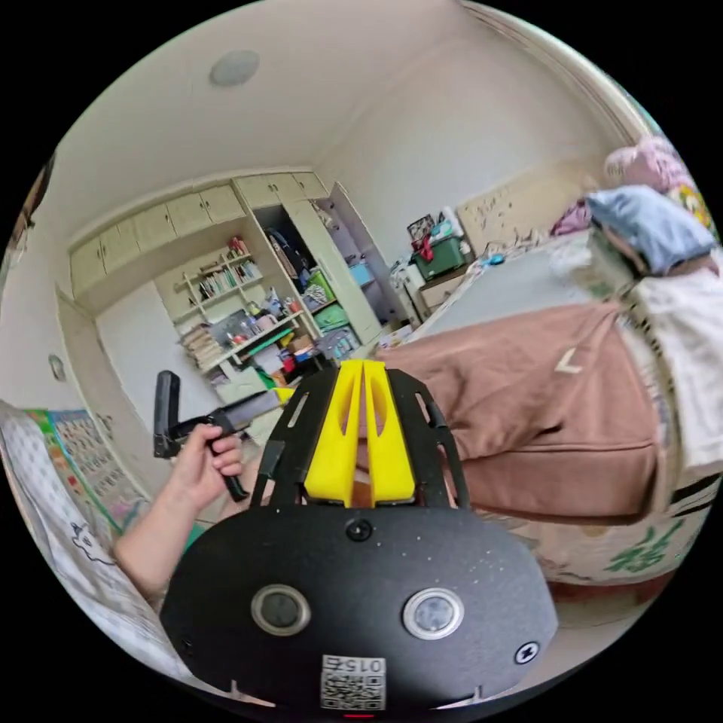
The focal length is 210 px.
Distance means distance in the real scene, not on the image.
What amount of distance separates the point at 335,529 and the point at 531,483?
0.770ft

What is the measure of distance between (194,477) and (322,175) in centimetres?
419.1

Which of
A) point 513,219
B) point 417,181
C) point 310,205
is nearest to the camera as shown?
point 513,219

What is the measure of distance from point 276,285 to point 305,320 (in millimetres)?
671

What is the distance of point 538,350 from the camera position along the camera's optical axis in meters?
0.266

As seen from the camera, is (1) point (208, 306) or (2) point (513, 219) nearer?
(2) point (513, 219)

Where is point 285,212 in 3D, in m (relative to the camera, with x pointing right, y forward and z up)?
(-1.103, 2.452, 2.185)

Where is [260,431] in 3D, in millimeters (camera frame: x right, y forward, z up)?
(-1112, 2109, -723)

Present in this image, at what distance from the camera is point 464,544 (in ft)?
0.124

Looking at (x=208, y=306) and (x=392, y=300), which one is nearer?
(x=208, y=306)

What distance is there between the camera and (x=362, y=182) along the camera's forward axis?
2431mm

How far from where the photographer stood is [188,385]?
2082 mm

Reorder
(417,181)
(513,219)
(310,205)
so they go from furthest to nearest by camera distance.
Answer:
(310,205), (417,181), (513,219)

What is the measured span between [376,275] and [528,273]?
2.686m

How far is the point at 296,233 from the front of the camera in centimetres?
260.3

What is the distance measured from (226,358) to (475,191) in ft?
10.868

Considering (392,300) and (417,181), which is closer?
(417,181)

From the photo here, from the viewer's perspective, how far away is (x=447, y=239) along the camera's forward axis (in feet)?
6.568

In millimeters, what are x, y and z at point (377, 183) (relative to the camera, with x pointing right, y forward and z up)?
(218, 2330, 2548)

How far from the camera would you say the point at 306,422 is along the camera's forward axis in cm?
8.0

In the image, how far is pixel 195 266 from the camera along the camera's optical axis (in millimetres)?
2226

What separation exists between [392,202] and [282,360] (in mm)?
2629

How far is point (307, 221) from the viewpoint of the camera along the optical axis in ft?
8.514
